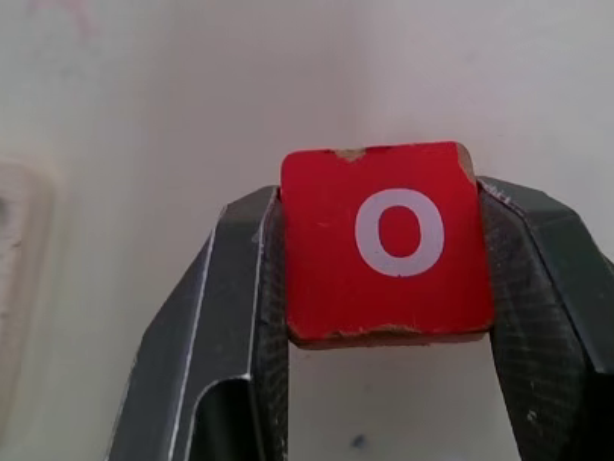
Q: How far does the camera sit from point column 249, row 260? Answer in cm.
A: 7.7 cm
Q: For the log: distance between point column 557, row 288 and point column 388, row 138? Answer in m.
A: 0.054 m
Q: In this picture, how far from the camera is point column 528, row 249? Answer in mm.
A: 75 mm
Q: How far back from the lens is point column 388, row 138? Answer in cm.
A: 11.5 cm
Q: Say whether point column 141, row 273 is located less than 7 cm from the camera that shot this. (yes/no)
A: no
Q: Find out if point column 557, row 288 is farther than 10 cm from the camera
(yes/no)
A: no
